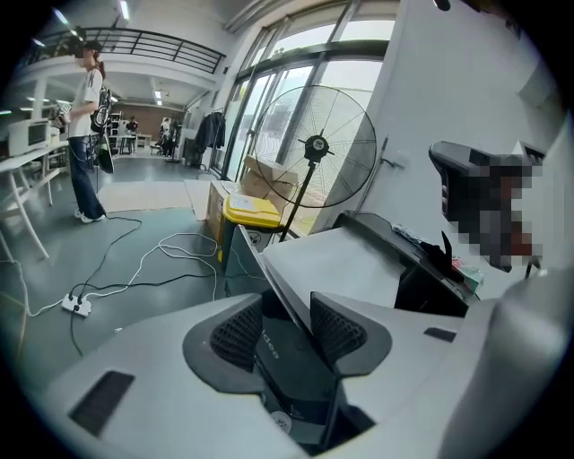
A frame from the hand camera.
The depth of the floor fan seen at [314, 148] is 2.6 feet.
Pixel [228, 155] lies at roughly 9.2 feet from the camera.
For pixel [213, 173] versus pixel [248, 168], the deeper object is pixel [213, 173].
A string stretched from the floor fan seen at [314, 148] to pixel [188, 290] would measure 4.3 feet.
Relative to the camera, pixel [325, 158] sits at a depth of 3.1 feet.
